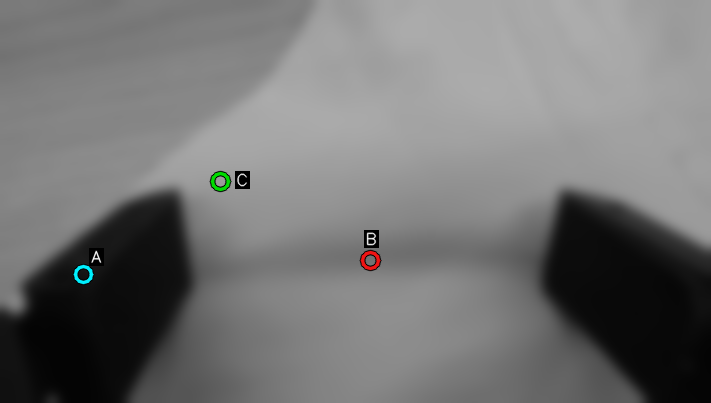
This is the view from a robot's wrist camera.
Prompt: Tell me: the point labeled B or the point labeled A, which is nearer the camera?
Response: point labeled A

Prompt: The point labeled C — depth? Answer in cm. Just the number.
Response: 10.8

